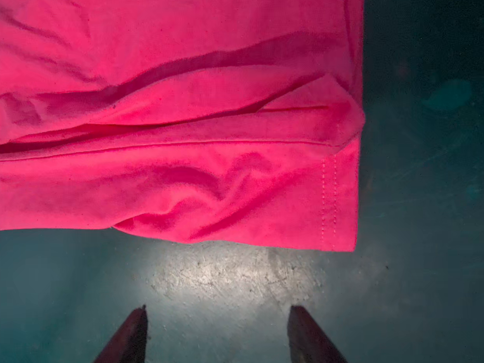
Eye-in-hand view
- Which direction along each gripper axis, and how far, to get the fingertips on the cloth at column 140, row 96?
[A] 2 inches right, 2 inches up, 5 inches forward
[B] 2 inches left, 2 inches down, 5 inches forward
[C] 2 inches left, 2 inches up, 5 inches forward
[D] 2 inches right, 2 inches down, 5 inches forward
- [C]
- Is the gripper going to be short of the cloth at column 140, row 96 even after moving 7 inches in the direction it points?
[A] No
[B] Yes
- [A]
